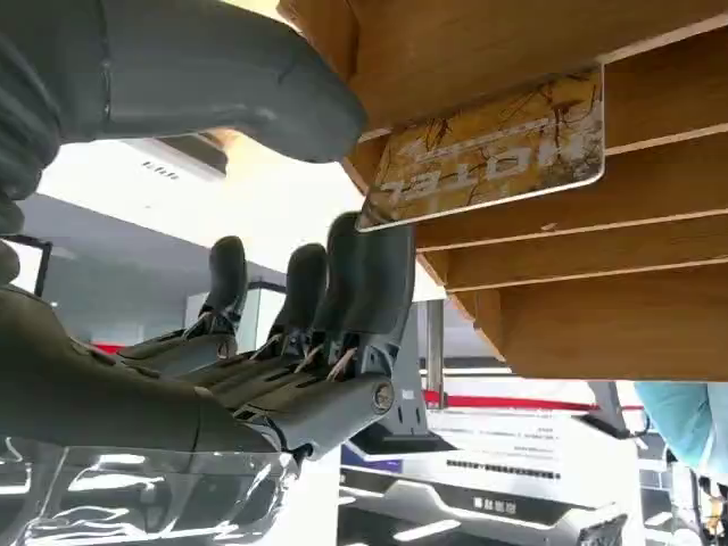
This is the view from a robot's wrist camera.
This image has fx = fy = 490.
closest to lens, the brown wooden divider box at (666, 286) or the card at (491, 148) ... The card.
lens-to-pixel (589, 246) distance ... 16 centimeters.
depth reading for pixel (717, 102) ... 11 centimeters.
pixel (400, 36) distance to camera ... 14 centimeters.
